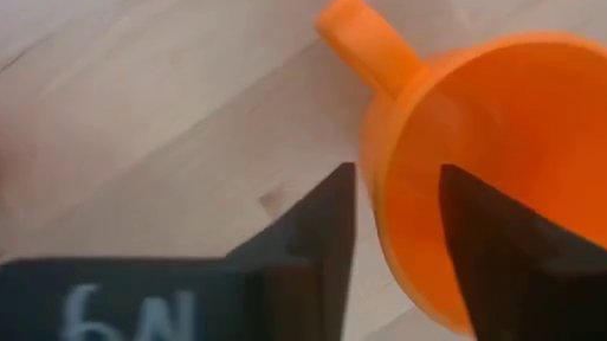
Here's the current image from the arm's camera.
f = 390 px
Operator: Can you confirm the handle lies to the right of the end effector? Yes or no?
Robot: no
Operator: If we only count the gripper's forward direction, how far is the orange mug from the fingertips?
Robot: It's 39 mm.
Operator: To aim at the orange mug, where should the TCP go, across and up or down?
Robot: Jog 53 mm to the right and 13 mm up.
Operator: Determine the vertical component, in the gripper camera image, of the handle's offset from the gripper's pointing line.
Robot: 45 mm up relative to the gripper axis.
